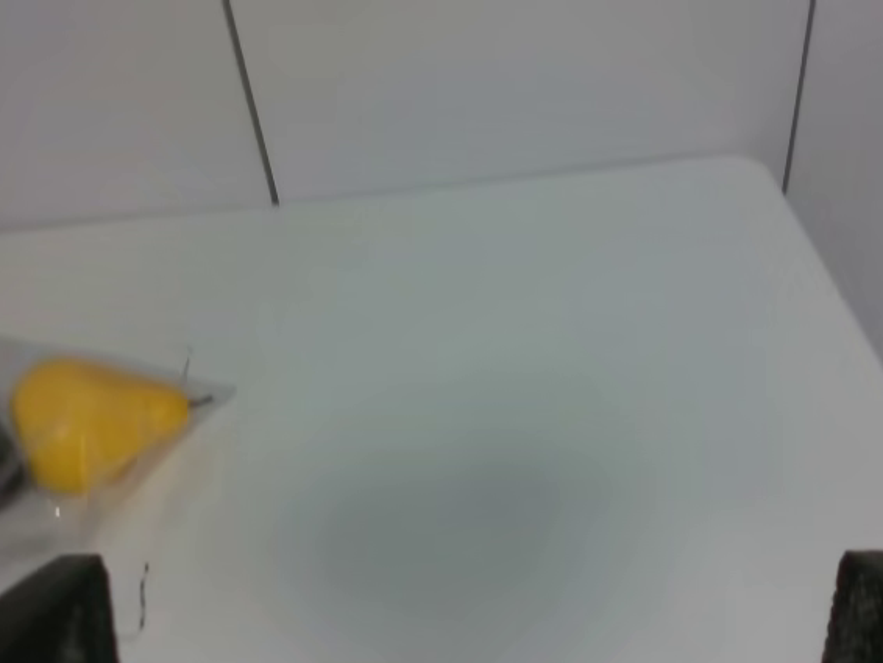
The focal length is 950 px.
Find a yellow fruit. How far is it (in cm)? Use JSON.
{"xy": [92, 417], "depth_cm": 52.1}
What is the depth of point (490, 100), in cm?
67.2
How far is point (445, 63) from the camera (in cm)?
65.1
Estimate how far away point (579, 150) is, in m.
0.702
